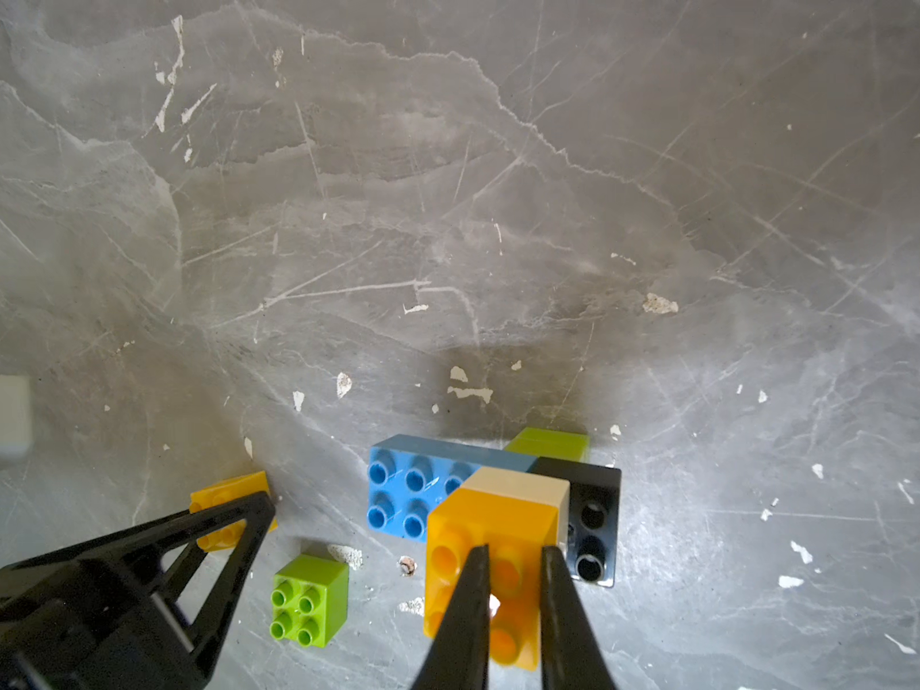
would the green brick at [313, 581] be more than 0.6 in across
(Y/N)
Y.

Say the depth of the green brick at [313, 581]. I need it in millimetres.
Depth: 188 mm.

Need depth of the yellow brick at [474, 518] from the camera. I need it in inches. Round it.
4 in, roughly.

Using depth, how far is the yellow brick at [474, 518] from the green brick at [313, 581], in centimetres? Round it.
Roughly 15 cm in a straight line.

